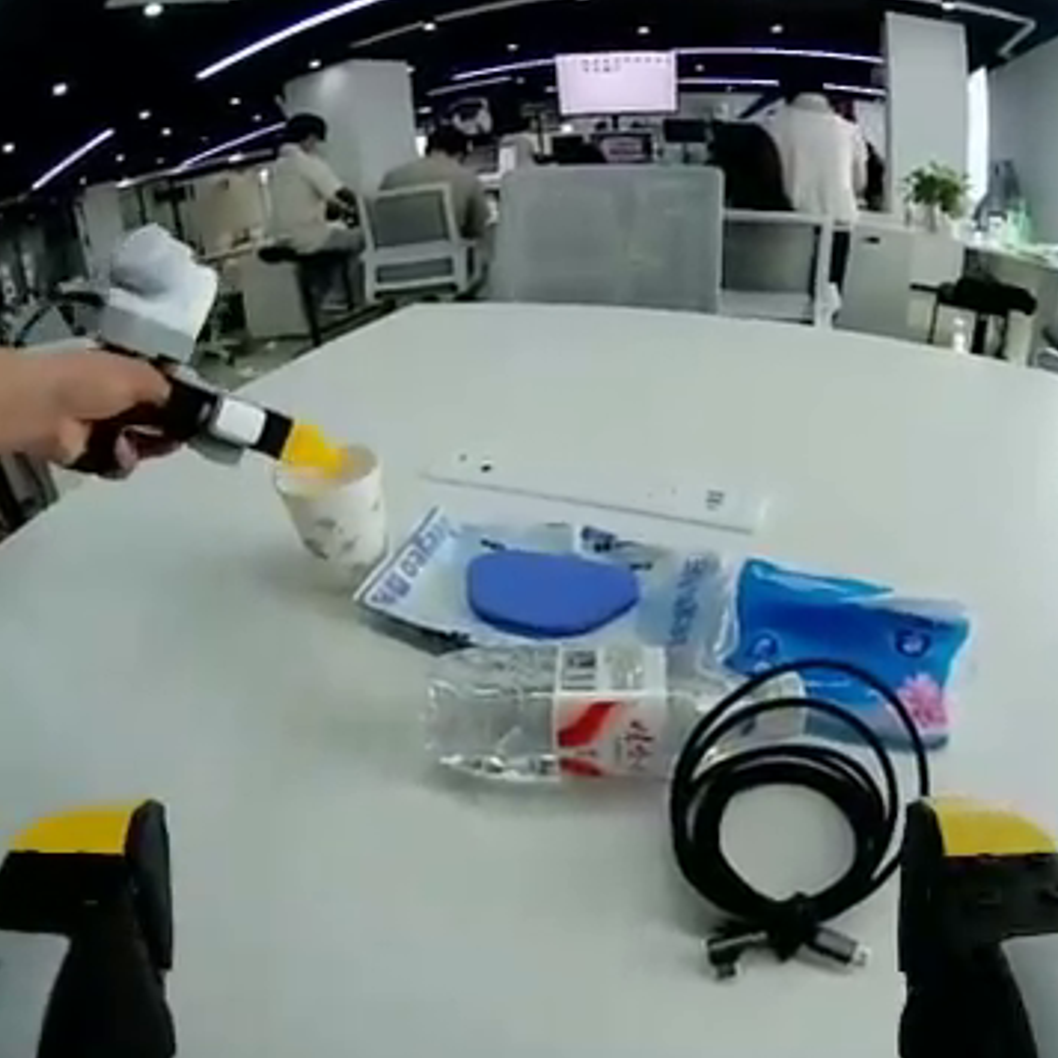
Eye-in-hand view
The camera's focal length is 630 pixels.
the bottle at [515, 711] distance from viewpoint (m): 0.273
direct distance the bottle at [515, 711]–the power strip at [720, 506] (m): 0.286
the bottle at [515, 711] aperture needed (m): 0.061
nearer the camera, the paper cup or the power strip at [720, 506]: paper cup
